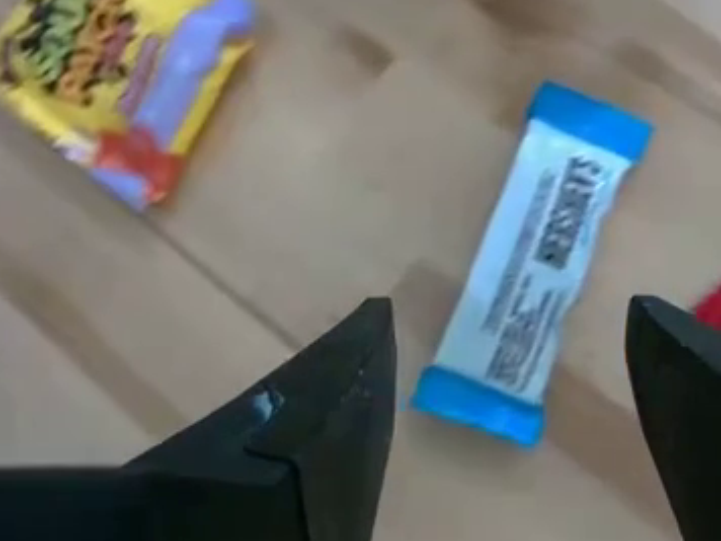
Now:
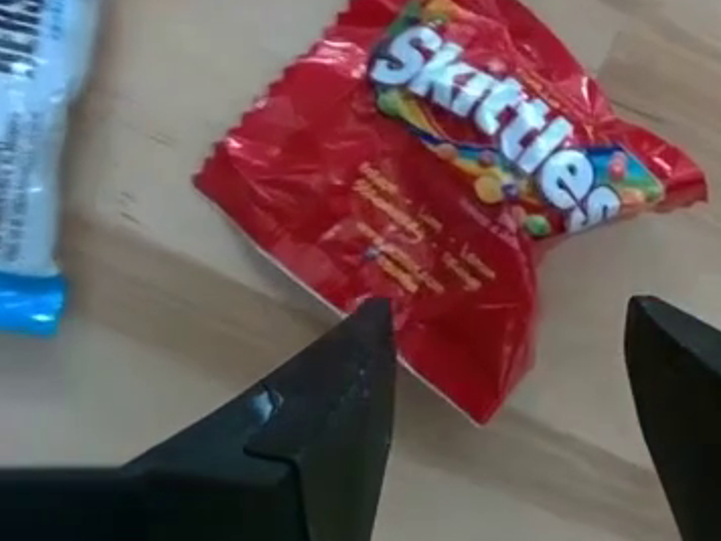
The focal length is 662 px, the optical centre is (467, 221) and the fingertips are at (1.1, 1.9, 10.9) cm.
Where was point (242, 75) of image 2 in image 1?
[685, 285]
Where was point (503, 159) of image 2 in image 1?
out of view
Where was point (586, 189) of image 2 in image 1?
out of view
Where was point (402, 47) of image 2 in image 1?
out of view
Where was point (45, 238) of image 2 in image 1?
[543, 378]
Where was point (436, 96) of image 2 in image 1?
out of view
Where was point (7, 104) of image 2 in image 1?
[545, 285]
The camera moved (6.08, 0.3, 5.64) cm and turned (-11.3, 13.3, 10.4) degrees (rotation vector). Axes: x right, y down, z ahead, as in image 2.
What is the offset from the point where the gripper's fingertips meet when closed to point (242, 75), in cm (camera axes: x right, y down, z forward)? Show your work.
In image 1: (685, 285)
Lens distortion: small
Without the rotation = (685, 285) rotated by (11.3, -13.3, -10.4) degrees = (521, 129)
Disparity in x = 521 - 242 = 279 px
Pixels from centre = 521 - 467 = 54 px
Depth = (focal length * move right - pixels from centre * move ahead) / disparity = (662 * 6.08 - 54 * 5.64) / 279 = (4024.96 - 304.56) / 279 = 3720.4 / 279 = 13.3 cm
Right of the camera = (x - centre x) * depth / focal length = (242 - 467) * 13.3 / 662 = -4.5 cm
Down from the camera = (y - centre y) * depth / focal length = (75 - 221) * 13.3 / 662 = -2.9 cm
Offset = (right, down, depth) - fingertips = (-4.5, -2.9, 13.3) - (1.1, 1.9, 10.9) = (-5.6, -4.8, 2.4) cm
Would the fingertips close on that exact spot? no
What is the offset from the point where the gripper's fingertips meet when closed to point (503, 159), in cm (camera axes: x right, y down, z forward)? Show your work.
In image 1: out of view, so can't triangulate
Depth ≈ 11.9 cm
Right of the camera = (x - centre x) * depth / focal length = (503 - 467) * 11.9 / 662 = 0.6 cm
Down from the camera = (y - centre y) * depth / focal length = (159 - 221) * 11.9 / 662 = -1.1 cm
Offset = (right, down, depth) - fingertips = (0.6, -1.1, 11.9) - (1.1, 1.9, 10.9) = (-0.5, -3.0, 1.0) cm
Would the fingertips close on that exact spot? no
